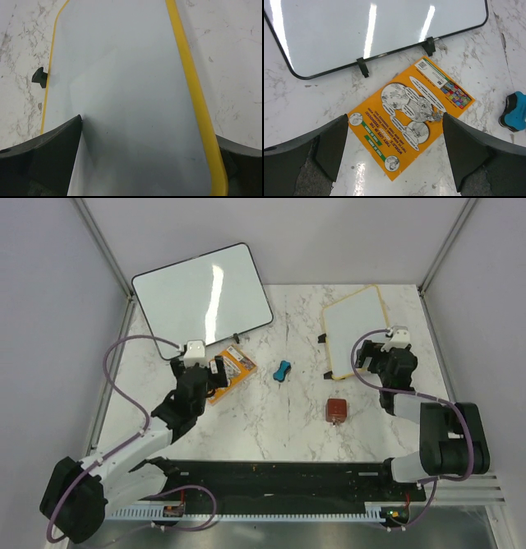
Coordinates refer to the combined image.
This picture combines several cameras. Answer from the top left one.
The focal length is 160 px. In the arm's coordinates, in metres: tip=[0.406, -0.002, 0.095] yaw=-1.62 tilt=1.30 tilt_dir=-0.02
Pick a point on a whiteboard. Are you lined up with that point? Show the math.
Whiteboard: at (123, 81)
Going straight down, the gripper lands at: (128, 120)
Error right in the picture ≈ 0.000 m
Error up in the picture ≈ 0.026 m
Picture right, in the arm's axes = (cos(yaw), sin(yaw)) = (cos(-1.62), sin(-1.62)) = (-0.049, -0.999)
Picture up, in the arm's axes = (-sin(yaw), cos(yaw)) = (0.999, -0.049)
Move = error right * picture right + error up * picture up = 0.000 * (-0.049, -0.999) + 0.026 * (0.999, -0.049) = (0.026, -0.001) m
Target = tip + move = (0.406, -0.002) + (0.026, -0.001) = (0.432, -0.003) m
Length of the move = sqrt(0.026^2 + (-0.001)^2) = 0.026 m
Lined up (within 0.02 m)? 0.026 >= 0.02, so no
